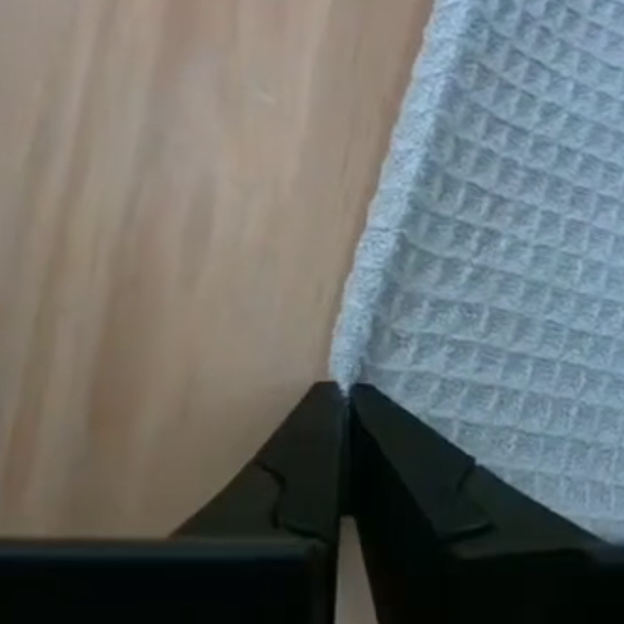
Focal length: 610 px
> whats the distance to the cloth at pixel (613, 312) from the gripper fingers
Around 59 millimeters, I'd say.
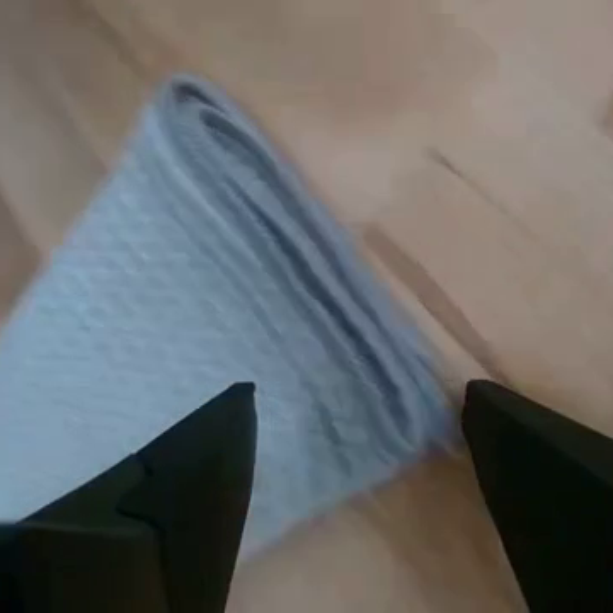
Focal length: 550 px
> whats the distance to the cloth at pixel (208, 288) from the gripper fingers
Around 52 millimeters, I'd say.
